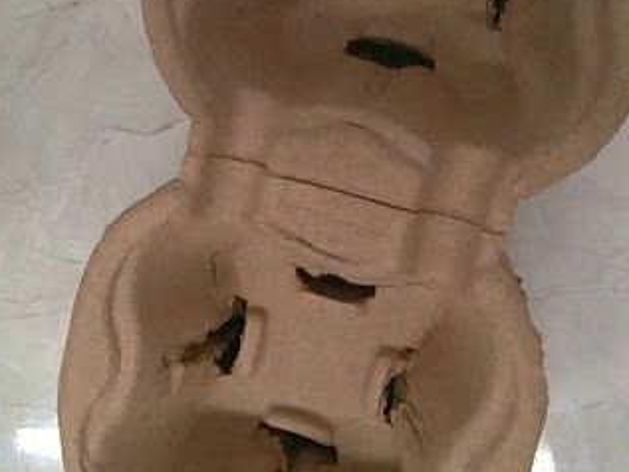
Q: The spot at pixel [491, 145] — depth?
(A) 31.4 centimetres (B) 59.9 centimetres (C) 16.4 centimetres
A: C
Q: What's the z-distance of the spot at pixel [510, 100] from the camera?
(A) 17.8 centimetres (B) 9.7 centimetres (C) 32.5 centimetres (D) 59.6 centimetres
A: A
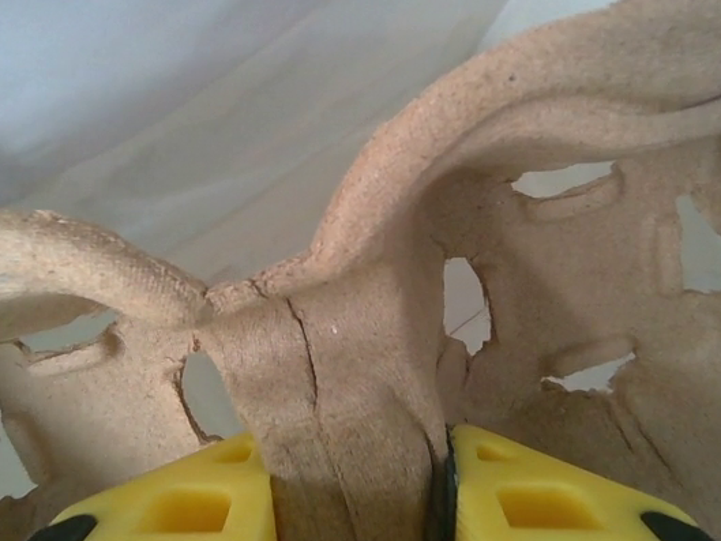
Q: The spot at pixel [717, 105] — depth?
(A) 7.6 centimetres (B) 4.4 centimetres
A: A
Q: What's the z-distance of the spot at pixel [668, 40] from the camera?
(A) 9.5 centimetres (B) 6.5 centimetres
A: B
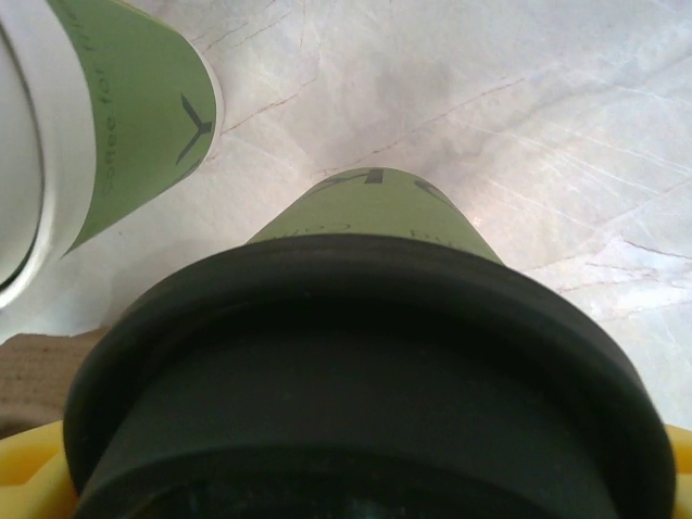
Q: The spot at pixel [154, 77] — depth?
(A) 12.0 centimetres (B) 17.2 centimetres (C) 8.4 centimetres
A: A
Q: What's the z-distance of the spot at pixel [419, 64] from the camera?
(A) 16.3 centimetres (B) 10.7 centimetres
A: A
